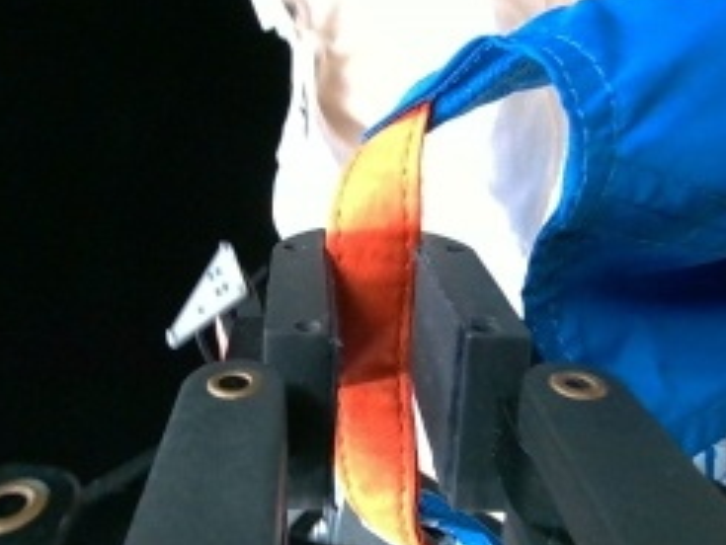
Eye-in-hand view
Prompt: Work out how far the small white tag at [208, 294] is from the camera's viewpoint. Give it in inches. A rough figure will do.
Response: Close to 20 inches.

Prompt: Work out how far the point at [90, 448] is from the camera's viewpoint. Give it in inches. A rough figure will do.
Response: Close to 47 inches.

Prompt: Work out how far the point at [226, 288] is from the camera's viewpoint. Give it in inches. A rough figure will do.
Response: Close to 20 inches.

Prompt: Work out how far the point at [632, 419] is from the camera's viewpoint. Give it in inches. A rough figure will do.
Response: Close to 3 inches.

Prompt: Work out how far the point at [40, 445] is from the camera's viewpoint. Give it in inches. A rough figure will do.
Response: Close to 45 inches.

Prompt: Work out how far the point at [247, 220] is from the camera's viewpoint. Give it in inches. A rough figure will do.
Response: Close to 52 inches.

